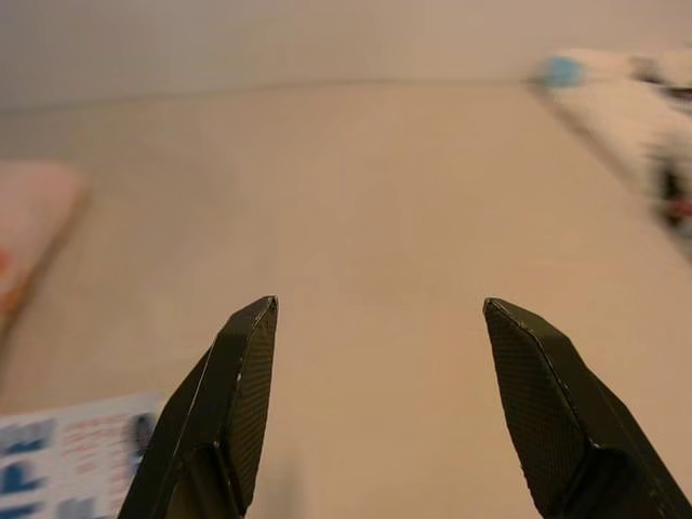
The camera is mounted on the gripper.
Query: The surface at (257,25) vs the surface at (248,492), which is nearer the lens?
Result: The surface at (248,492) is closer.
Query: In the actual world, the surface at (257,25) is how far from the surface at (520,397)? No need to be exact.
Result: 90cm or so.
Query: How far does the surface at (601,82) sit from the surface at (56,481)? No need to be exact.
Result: I get 101cm.
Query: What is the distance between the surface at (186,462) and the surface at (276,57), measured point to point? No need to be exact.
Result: That's roughly 92cm.
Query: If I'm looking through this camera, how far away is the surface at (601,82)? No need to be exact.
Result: 85cm, roughly.
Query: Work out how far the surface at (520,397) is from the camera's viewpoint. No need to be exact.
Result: I'd estimate 9cm.
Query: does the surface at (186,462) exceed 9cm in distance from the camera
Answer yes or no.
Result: No
